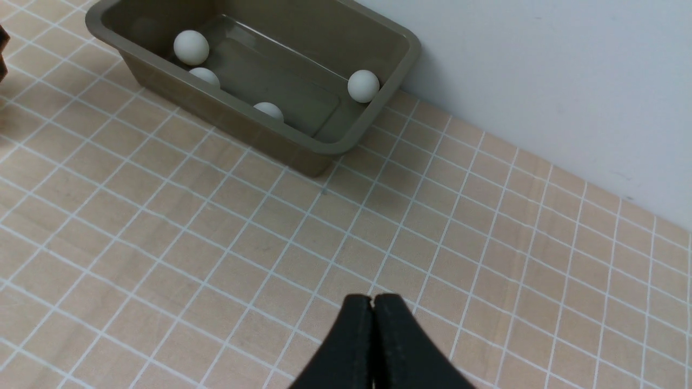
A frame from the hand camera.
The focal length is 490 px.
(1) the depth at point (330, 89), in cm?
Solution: About 62.4 centimetres.
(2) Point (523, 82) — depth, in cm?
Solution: About 57.6 centimetres.
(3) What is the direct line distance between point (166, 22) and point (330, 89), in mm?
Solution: About 206 millimetres.
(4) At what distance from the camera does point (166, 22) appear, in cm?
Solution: About 57.5 centimetres.
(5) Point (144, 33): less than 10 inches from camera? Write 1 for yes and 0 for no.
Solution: 0
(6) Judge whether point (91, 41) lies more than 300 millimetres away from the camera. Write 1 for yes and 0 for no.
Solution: 1
